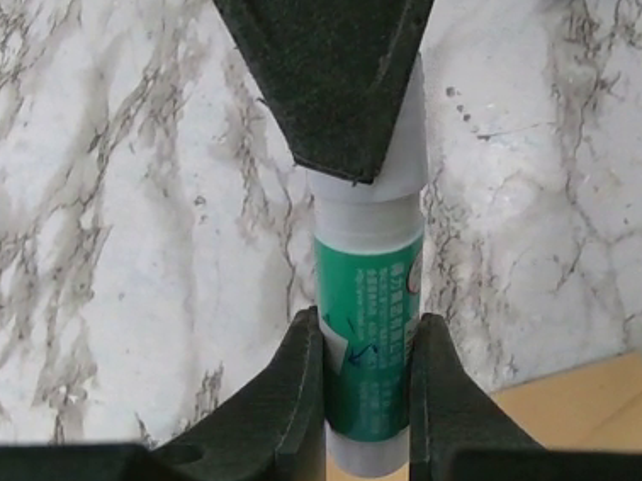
Query: Tell me the distance from the viewpoint to pixel column 17, row 352. Report lengths in centimeters. Digits only.
Result: 44.0
Query: What distance separates pixel column 495, row 262 from the camera in centimeters? Digits only.
Result: 35.5
Query: ok so pixel column 168, row 403 and pixel column 406, row 48, which one is further away from the camera in this shot
Result: pixel column 168, row 403
